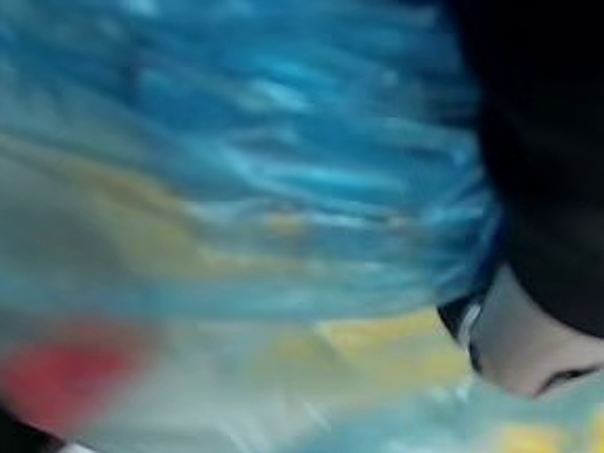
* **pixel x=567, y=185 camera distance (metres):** 0.060
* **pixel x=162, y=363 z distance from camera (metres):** 0.147
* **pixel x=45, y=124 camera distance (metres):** 0.110
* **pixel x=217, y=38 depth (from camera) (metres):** 0.089
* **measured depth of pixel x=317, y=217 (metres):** 0.103
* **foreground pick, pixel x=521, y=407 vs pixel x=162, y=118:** pixel x=162, y=118
